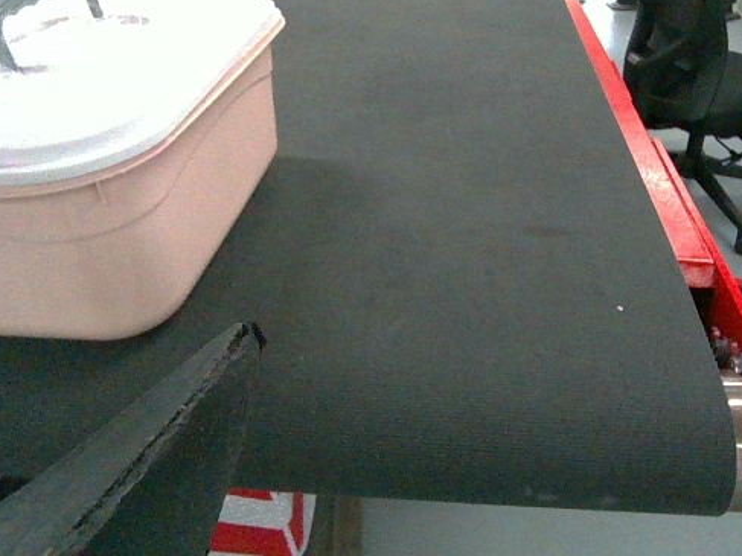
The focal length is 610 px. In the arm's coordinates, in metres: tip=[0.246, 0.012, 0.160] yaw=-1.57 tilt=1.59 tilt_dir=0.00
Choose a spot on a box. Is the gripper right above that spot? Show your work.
Box: at (101, 235)
Where the gripper would land: below the image
Offset right in the image ≈ -0.202 m
Offset up in the image ≈ 0.204 m
Image right, in the arm's axes = (cos(yaw), sin(yaw)) = (cos(-1.57), sin(-1.57)) = (0.001, -1.000)
Image up, in the arm's axes = (-sin(yaw), cos(yaw)) = (1.000, 0.001)
Move = offset right * image right + offset up * image up = -0.202 * (0.001, -1.000) + 0.204 * (1.000, 0.001) = (0.204, 0.202) m
Target = tip + move = (0.246, 0.012) + (0.204, 0.202) = (0.450, 0.214) m
Length of the move = sqrt(0.204^2 + 0.202^2) = 0.287 m
Lined up (within 0.02 m)? 0.287 >= 0.02, so no
